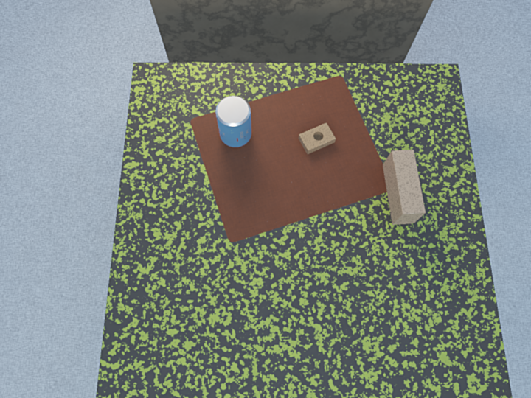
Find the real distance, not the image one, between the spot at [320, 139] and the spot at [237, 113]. roughly 21.5 cm
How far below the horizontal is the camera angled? roughly 71 degrees
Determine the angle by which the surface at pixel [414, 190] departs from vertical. roughly 90 degrees
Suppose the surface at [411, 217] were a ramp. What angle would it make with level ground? roughly 89 degrees
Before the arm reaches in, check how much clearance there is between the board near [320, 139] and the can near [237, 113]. roughly 11.1 cm
